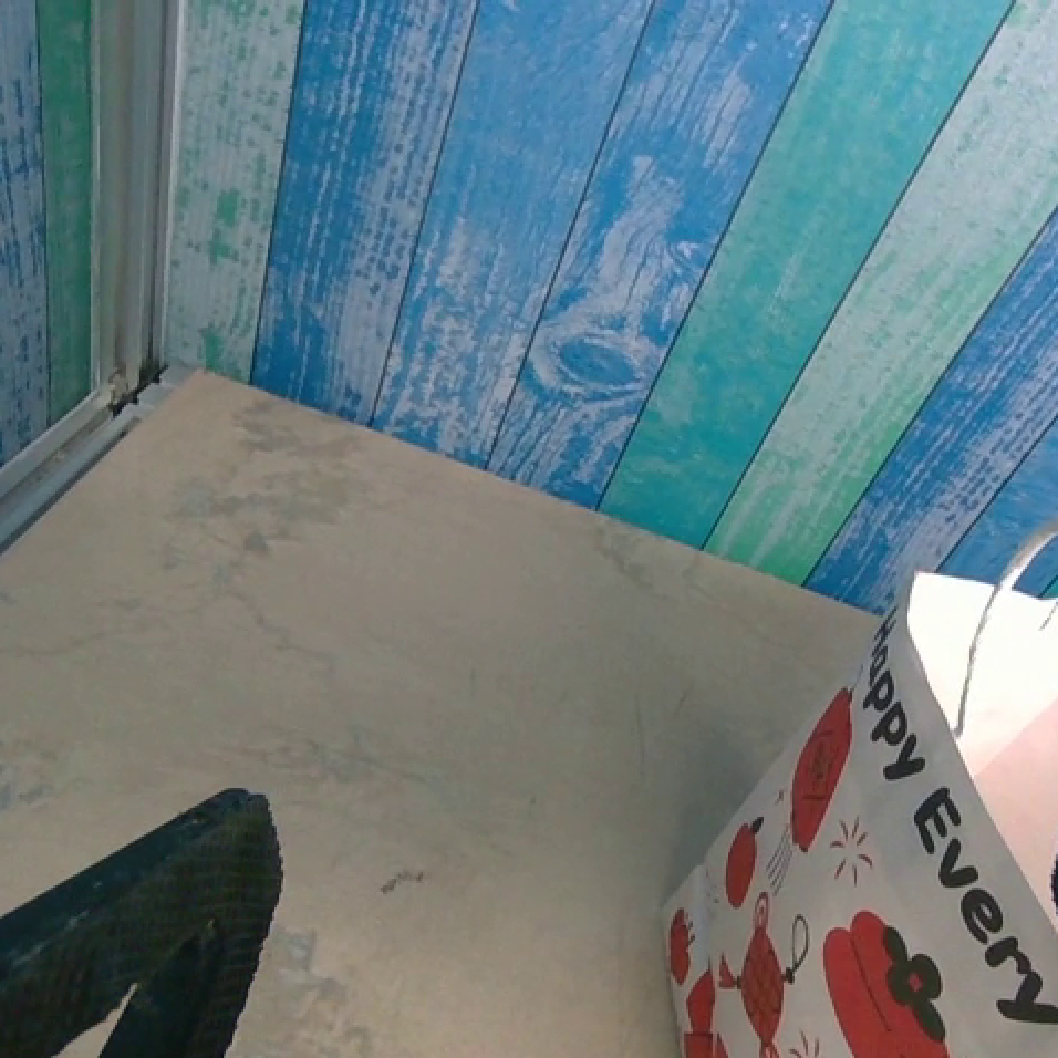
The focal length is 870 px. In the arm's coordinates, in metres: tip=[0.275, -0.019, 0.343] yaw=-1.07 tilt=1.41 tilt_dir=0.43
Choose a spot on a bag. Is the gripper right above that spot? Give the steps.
Bag: pixel (866, 919)
Spot straight below the gripper: below the picture
Gap right in the picture ~ 0.124 m
Gap up in the picture ~ 0.085 m
Picture right, in the arm's axes = (cos(yaw), sin(yaw)) = (cos(-1.07), sin(-1.07)) = (0.480, -0.877)
Picture up, in the arm's axes = (-sin(yaw), cos(yaw)) = (0.877, 0.480)
Move = gap right * picture right + gap up * picture up = 0.124 * (0.480, -0.877) + 0.085 * (0.877, 0.480) = (0.134, -0.068) m
Target = tip + move = (0.275, -0.019) + (0.134, -0.068) = (0.409, -0.087) m
Distance to move = sqrt(0.134**2 + (-0.068)**2) = 0.150 m
Lined up (within 0.02 m)? 0.150 >= 0.02, so no
